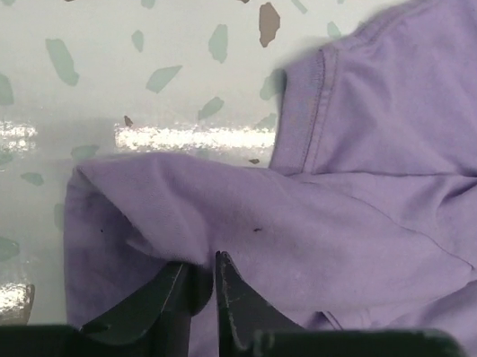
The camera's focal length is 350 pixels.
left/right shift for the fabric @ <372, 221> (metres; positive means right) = +0.09
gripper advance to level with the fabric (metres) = 0.03
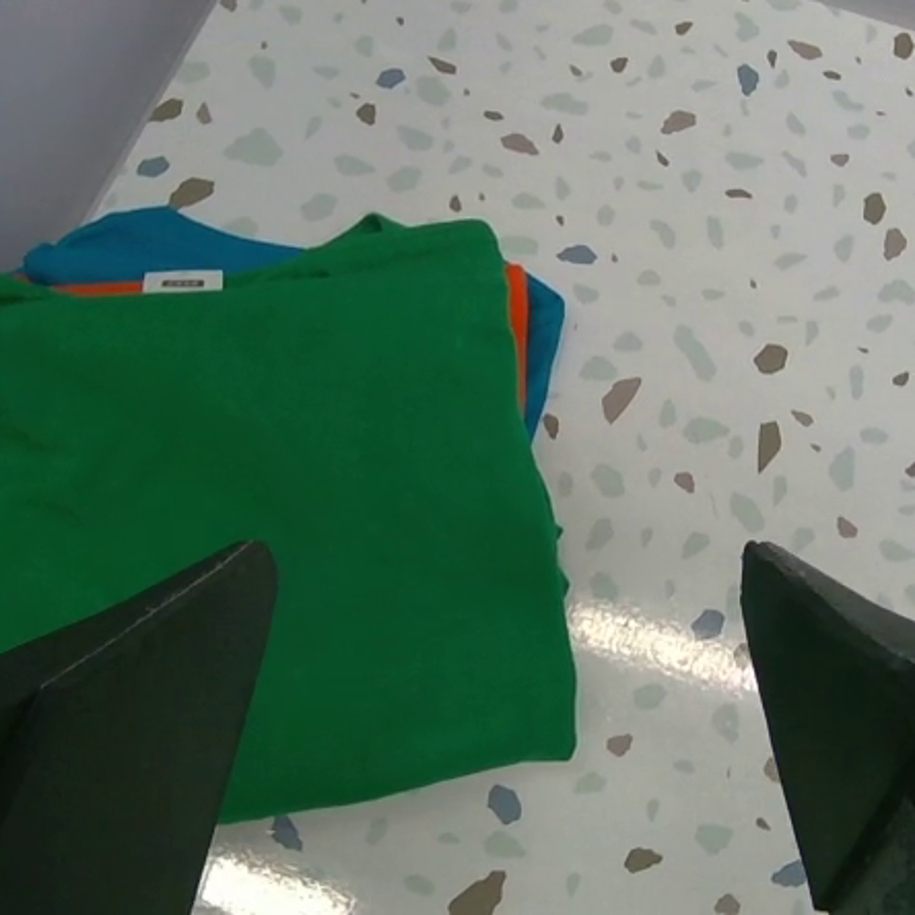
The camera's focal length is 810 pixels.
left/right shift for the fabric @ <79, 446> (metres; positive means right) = -0.15
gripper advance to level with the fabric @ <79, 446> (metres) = 0.10
